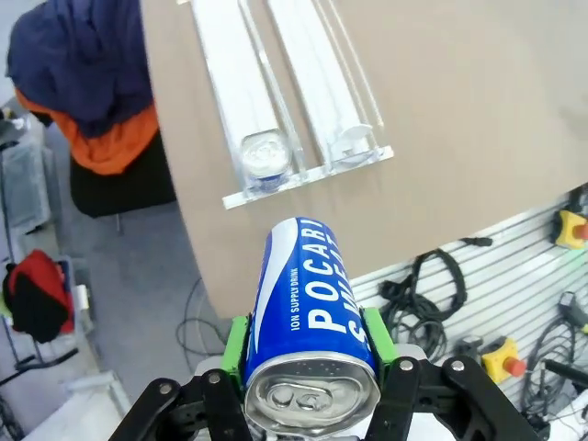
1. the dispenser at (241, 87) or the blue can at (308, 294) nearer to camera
the blue can
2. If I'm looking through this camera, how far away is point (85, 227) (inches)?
51.6 in
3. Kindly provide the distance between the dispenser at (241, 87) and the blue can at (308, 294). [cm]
40.6 cm
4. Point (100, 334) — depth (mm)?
1322 mm
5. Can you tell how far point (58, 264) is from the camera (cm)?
115.7 cm
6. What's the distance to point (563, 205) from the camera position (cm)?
63.8 cm
